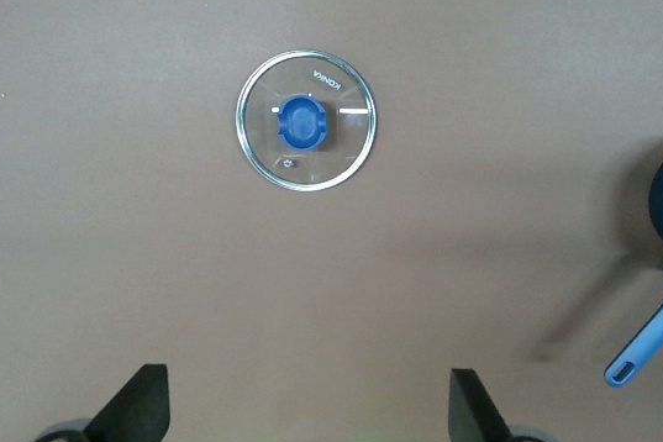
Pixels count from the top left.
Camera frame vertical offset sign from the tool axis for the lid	Up.
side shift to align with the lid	0.027 m left.
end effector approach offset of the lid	0.389 m.
